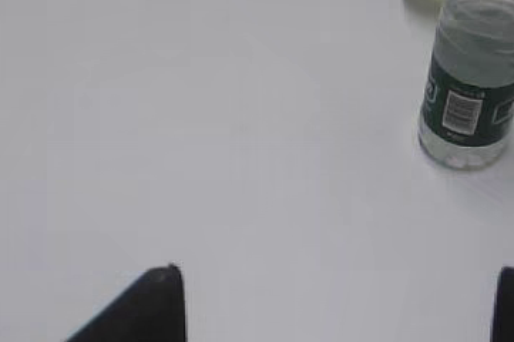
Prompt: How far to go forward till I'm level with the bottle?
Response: Depth-wise, along the approach, the bottle lies in front of the fingers by 27.4 centimetres.

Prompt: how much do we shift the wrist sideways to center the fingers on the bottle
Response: Compared with the fingertips, the bottle sits off to the side by 8.9 centimetres right.

